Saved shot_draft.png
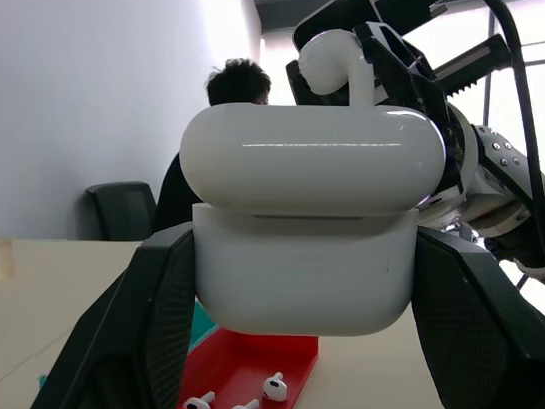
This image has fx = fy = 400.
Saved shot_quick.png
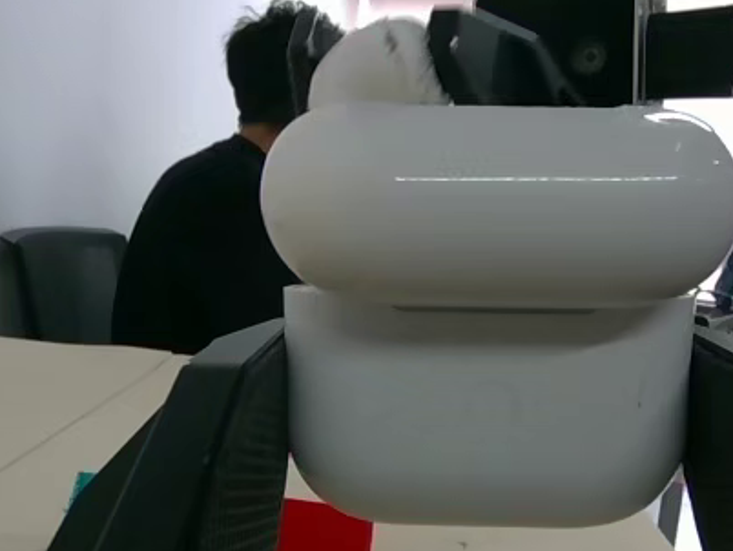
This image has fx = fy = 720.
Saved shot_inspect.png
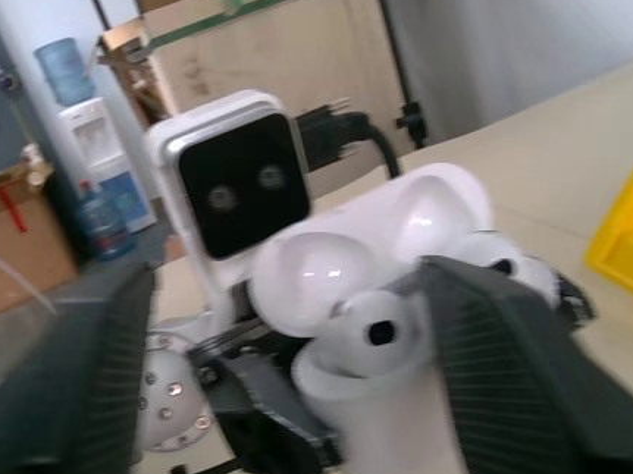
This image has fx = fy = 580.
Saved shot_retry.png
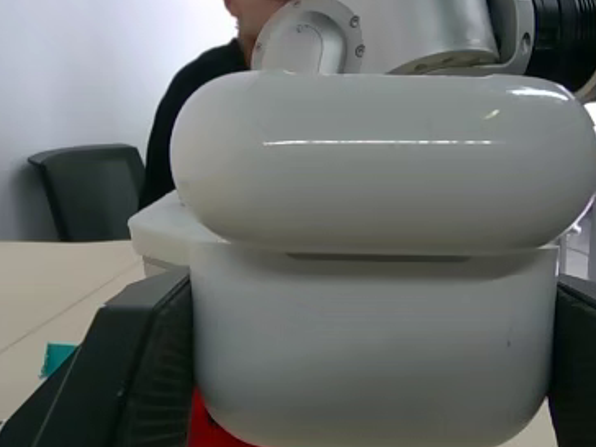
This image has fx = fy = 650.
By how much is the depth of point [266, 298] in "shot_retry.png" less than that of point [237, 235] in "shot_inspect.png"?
11 cm.
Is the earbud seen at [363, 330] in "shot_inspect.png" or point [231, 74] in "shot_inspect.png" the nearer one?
The earbud seen at [363, 330] in "shot_inspect.png".
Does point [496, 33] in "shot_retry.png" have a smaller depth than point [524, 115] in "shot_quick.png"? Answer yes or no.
No.
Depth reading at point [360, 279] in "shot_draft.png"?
Roughly 8 cm.
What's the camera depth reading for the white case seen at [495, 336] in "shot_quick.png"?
Roughly 8 cm.
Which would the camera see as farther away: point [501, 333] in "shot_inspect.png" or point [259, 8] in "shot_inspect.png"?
Point [259, 8] in "shot_inspect.png".
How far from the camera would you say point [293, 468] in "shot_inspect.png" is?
Roughly 11 cm.
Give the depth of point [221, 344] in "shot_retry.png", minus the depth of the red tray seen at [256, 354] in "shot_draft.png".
-27 cm.
